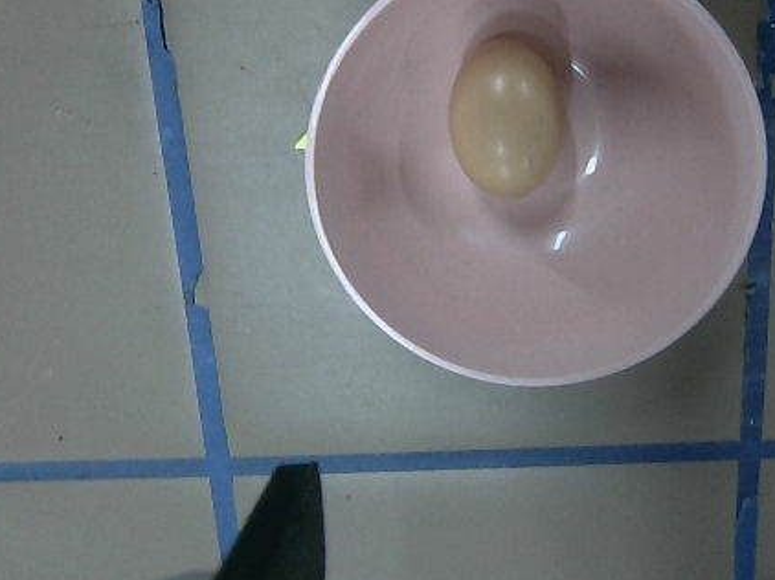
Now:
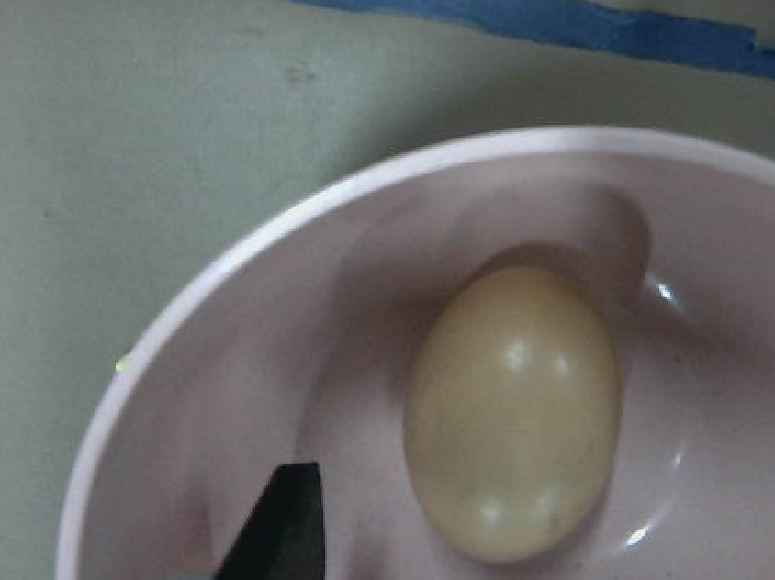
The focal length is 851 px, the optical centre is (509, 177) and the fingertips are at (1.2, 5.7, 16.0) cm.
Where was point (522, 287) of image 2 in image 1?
[497, 50]
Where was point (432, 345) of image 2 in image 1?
[457, 90]
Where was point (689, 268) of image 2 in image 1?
[590, 27]
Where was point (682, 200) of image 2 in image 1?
out of view
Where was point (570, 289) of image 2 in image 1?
[523, 45]
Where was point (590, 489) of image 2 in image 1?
[550, 147]
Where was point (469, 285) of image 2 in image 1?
[472, 59]
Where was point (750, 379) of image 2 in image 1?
[638, 85]
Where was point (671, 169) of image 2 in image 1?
out of view
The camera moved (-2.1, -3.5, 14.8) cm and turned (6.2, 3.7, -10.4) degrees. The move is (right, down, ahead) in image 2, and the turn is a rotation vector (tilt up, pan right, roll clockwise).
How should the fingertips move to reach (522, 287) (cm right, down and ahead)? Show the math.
Match in image 1: (497, 50)
Lens distortion: small
Corrected for the turn = (497, 50) rotated by (-6.2, -3.7, 10.4) degrees = (457, 137)
Shift in y = 137 - 287 = -150 px
Pixels from centre = 137 - 177 = -40 px
Depth = (focal length * move down - pixels from centre * move ahead) / shift = (851 * (-3.5) - (-40) * 14.8) / (-150) = (-2978.5 - (-592)) / (-150) = -2386.5 / (-150) = 15.9 cm
Right of the camera = (x - centre x) * depth / focal length = (522 - 509) * 15.9 / 851 = 0.2 cm
Down from the camera = (y - centre y) * depth / focal length = (287 - 177) * 15.9 / 851 = 2.1 cm
From the fingertips = (right, down, depth) - fingertips = (0.2, 2.1, 15.9) - (1.2, 5.7, 16.0) = (-1.0, -3.6, -0.1) cm
Between the fingers? no
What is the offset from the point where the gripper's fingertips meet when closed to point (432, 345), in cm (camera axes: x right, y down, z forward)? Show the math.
Match in image 1: (457, 90)
Lens distortion: small
Corrected for the turn = (457, 90) rotated by (-6.2, -3.7, 10.4) degrees = (411, 169)
Shift in y = 169 - 345 = -176 px
Pixels from centre = 169 - 177 = -8 px
Depth = (focal length * move down - pixels from centre * move ahead) / shift = (851 * (-3.5) - (-8) * 14.8) / (-176) = (-2978.5 - (-118.4)) / (-176) = -2860.1 / (-176) = 16.3 cm
Right of the camera = (x - centre x) * depth / focal length = (432 - 509) * 16.3 / 851 = -1.5 cm
Down from the camera = (y - centre y) * depth / focal length = (345 - 177) * 16.3 / 851 = 3.2 cm
From the fingertips = (right, down, depth) - fingertips = (-1.5, 3.2, 16.3) - (1.2, 5.7, 16.0) = (-2.7, -2.5, 0.3) cm
Between the fingers? no
